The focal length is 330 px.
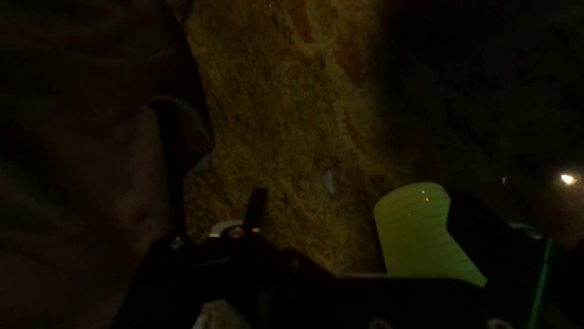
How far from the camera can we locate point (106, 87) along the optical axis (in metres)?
0.410

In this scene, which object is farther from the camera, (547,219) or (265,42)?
(265,42)

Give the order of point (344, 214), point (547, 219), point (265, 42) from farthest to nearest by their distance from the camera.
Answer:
1. point (265, 42)
2. point (344, 214)
3. point (547, 219)

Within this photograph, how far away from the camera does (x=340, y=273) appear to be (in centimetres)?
31.5

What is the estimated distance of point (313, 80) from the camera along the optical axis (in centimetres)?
37.0

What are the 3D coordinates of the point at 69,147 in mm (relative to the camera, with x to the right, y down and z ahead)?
(-253, -21, 377)

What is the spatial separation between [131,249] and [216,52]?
26.5 cm

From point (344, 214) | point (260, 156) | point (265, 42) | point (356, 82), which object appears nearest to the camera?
point (344, 214)

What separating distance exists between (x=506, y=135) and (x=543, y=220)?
0.235 ft

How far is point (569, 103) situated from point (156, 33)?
0.460 meters

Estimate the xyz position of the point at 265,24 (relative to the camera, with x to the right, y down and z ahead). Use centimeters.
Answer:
(-3.6, -17.6, 41.7)

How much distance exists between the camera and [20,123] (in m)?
0.353

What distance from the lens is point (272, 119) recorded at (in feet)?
1.260

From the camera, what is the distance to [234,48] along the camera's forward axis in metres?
0.432

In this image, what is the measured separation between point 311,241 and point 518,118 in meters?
0.211

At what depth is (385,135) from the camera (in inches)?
12.67

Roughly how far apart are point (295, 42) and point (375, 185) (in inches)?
7.65

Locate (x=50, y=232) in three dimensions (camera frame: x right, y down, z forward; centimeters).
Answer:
(-25.2, 6.9, 34.6)

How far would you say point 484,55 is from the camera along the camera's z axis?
29.7 cm

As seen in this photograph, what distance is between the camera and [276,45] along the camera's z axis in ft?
1.321

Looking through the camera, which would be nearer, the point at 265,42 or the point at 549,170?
the point at 549,170

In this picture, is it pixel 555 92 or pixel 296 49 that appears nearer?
pixel 555 92

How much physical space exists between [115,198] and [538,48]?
44.2 centimetres
